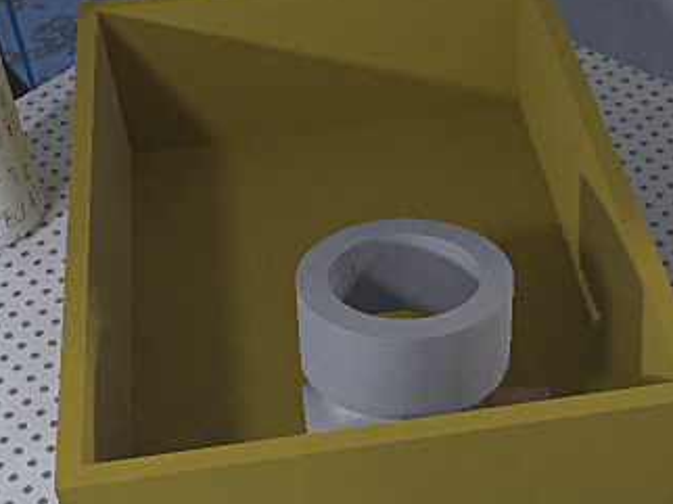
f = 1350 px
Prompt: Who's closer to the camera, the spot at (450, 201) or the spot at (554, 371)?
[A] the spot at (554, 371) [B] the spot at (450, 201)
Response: [A]

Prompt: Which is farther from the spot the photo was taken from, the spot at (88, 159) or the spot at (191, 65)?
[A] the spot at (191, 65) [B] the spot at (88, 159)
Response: [A]

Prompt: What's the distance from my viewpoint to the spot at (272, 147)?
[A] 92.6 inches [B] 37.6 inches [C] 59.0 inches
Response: [B]

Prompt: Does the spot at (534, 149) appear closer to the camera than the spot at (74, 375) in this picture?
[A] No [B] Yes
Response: [A]

